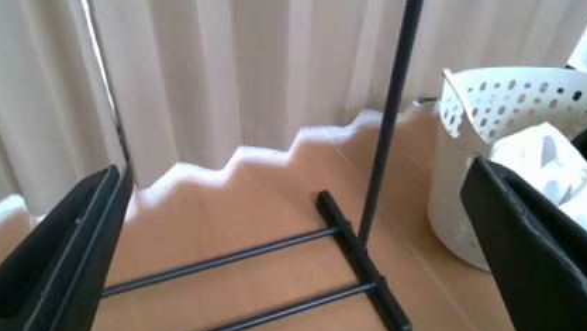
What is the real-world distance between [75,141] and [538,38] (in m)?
1.33

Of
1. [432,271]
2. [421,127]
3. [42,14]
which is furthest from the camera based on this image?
[421,127]

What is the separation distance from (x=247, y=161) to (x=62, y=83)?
1.702ft

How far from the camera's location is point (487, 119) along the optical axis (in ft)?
3.75

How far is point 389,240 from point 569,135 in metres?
0.48

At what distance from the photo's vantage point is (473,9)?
4.203 feet

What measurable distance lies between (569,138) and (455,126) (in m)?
0.35

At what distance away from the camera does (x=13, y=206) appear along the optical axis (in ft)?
3.55

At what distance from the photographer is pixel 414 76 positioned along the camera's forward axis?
1.35m

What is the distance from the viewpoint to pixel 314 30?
1.15 metres

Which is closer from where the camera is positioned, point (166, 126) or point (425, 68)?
point (166, 126)

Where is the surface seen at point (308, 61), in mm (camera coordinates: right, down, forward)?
(37, -259, 1186)

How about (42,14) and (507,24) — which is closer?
(42,14)

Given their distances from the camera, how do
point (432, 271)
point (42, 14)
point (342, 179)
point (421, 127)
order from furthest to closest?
point (421, 127)
point (342, 179)
point (432, 271)
point (42, 14)

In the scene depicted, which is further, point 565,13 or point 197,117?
point 565,13

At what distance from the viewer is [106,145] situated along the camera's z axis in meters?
1.02

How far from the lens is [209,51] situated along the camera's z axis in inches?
39.96

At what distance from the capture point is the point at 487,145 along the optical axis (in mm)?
826

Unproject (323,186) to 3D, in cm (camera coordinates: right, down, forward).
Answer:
(7.6, 5.6, 122.9)

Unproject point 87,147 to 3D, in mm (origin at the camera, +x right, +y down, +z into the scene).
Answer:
(-470, -43, 1038)

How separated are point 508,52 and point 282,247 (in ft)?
3.06

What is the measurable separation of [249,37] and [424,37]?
48.4cm

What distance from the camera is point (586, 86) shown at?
1.06 m
